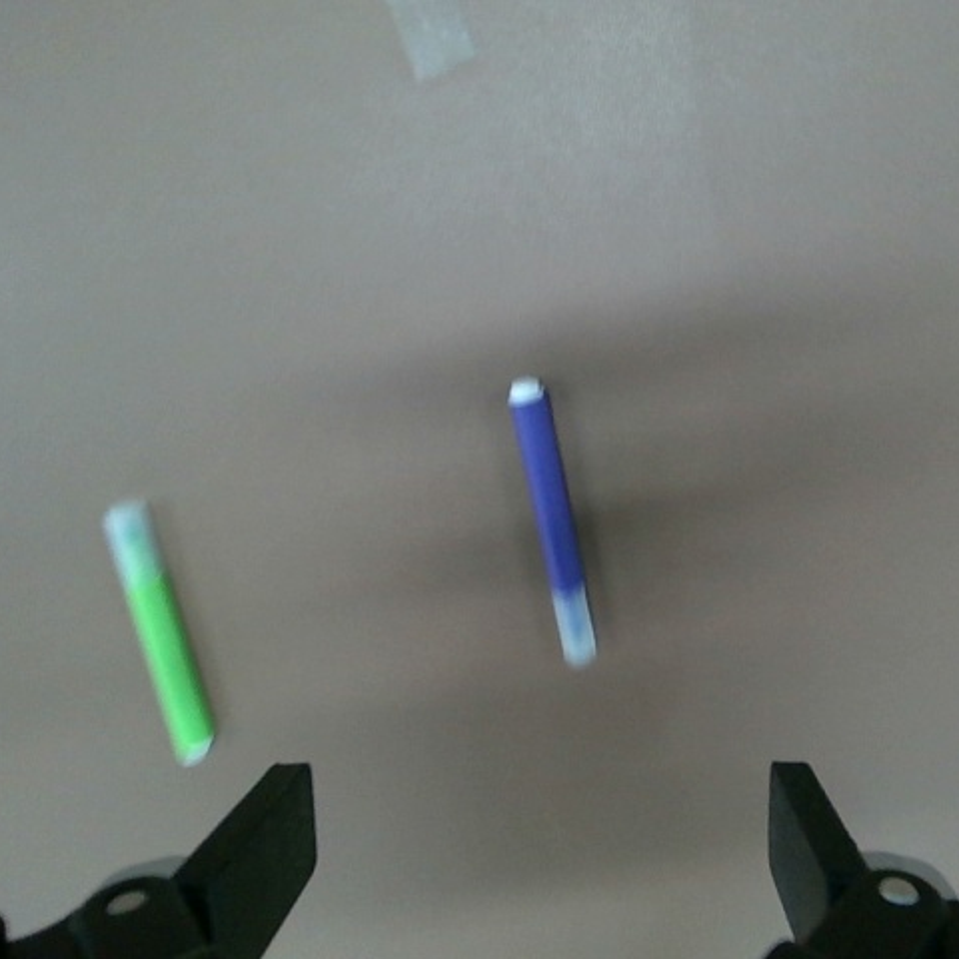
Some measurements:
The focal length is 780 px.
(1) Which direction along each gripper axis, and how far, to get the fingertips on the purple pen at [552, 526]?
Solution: left 0.007 metres; up 0.030 metres; forward 0.180 metres
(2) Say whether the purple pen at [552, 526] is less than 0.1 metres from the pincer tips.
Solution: nope
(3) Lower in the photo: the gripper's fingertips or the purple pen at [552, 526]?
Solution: the gripper's fingertips
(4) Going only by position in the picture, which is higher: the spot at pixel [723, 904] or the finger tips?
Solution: the finger tips
